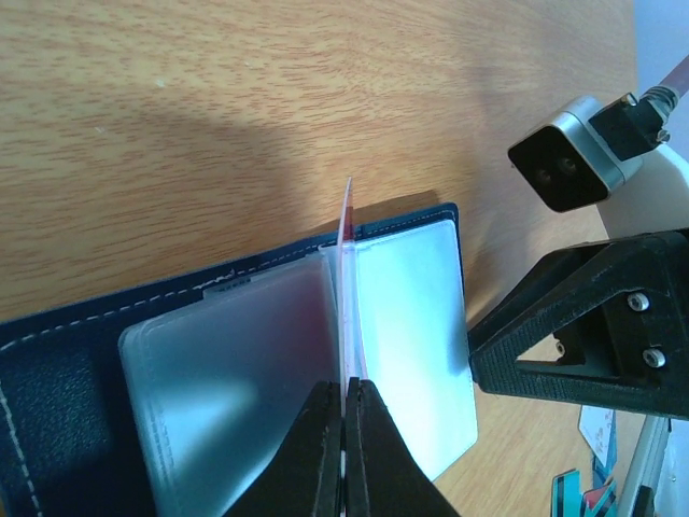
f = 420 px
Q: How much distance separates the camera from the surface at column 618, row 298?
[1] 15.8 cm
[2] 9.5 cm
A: 1
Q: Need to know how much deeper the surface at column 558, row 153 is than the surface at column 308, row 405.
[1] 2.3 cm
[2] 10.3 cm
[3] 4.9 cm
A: 2
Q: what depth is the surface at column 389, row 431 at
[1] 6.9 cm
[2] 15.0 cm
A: 1
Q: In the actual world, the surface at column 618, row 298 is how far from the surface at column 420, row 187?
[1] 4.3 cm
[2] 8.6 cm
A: 2
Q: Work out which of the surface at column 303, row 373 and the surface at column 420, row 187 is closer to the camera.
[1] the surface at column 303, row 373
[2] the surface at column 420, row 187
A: 1
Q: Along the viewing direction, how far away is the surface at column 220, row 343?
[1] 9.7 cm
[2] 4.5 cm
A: 1
